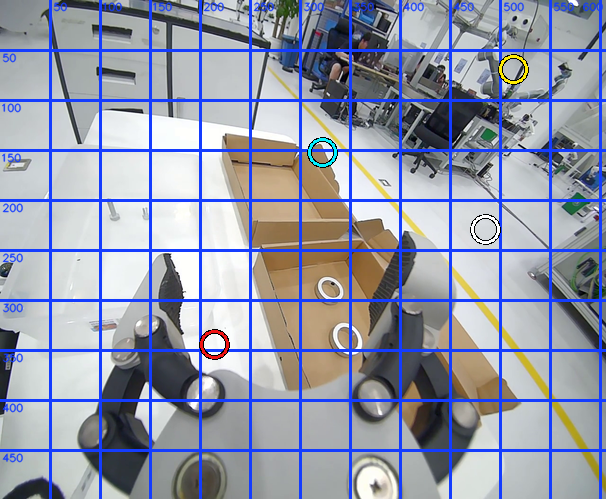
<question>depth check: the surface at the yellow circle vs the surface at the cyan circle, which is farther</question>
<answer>surface at the yellow circle</answer>
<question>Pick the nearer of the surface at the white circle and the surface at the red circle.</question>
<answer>surface at the red circle</answer>
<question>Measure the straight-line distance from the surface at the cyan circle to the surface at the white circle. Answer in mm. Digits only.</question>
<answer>2869</answer>
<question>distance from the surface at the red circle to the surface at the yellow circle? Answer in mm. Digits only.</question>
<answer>5189</answer>
